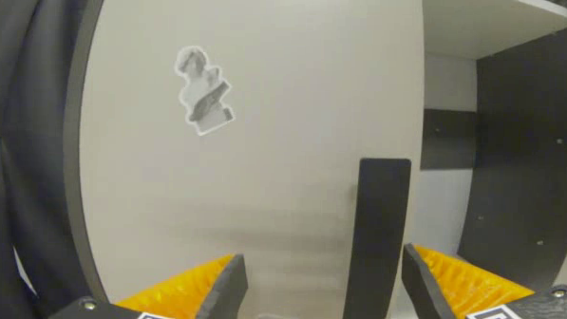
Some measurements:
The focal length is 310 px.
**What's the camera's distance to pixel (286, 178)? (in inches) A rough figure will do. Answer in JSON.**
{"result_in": 8}

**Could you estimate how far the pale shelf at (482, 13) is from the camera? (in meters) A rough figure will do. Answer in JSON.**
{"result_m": 0.26}

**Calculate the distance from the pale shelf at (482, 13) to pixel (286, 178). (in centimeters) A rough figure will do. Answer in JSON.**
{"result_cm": 31}

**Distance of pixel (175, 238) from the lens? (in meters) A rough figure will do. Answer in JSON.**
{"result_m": 0.21}

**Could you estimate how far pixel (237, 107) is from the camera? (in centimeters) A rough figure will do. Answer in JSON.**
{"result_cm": 19}

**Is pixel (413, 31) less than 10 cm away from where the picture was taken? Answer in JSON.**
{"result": false}

